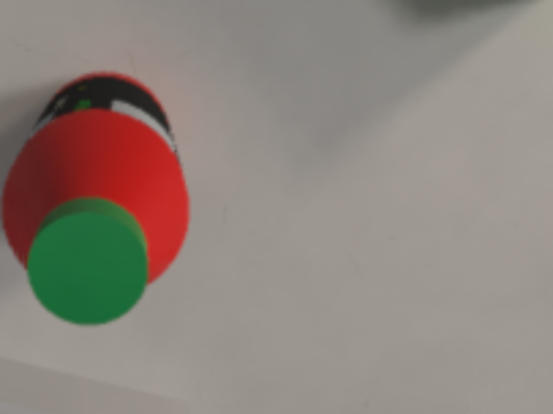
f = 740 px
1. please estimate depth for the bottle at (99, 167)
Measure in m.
0.196 m
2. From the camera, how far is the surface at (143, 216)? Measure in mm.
196 mm
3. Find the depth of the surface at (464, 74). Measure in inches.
13.4 in
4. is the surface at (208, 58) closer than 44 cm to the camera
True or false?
True
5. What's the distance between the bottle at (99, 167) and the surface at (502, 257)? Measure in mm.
228 mm
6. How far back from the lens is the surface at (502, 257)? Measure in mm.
369 mm
